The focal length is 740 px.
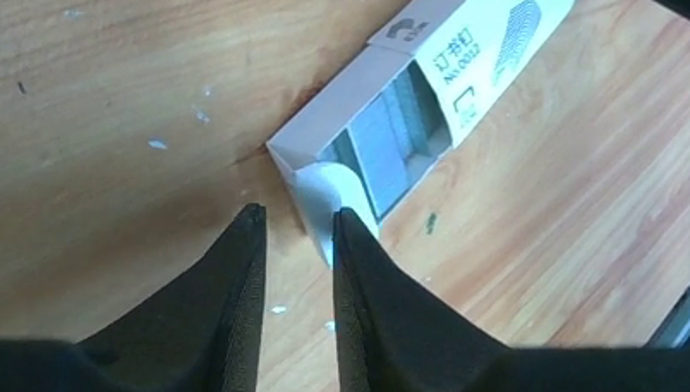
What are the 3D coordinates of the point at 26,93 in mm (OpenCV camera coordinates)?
(-50, -16, 113)

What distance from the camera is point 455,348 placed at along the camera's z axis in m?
0.080

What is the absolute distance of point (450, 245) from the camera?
0.224m

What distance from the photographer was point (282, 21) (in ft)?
0.494

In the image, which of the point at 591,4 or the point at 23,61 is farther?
the point at 591,4

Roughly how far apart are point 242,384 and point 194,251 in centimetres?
5.3

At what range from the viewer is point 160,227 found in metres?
0.140

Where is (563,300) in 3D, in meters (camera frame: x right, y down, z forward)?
(0.085, 0.040, 0.302)

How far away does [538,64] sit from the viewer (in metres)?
0.241

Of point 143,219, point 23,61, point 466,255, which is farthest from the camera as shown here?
point 466,255

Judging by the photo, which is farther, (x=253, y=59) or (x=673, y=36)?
(x=673, y=36)

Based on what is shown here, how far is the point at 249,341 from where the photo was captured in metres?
0.110

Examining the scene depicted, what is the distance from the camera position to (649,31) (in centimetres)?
30.8

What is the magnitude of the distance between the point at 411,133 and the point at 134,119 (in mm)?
64

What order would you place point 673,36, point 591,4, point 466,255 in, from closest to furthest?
point 466,255 < point 591,4 < point 673,36

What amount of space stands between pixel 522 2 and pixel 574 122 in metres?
0.100

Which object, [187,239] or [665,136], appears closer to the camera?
[187,239]

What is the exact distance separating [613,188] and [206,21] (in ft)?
0.745

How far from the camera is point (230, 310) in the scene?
0.302ft

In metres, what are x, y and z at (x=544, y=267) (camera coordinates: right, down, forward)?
(0.073, 0.025, 0.279)

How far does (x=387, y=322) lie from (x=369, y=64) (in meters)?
0.087

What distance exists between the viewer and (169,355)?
0.075m

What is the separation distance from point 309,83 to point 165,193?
4.2cm
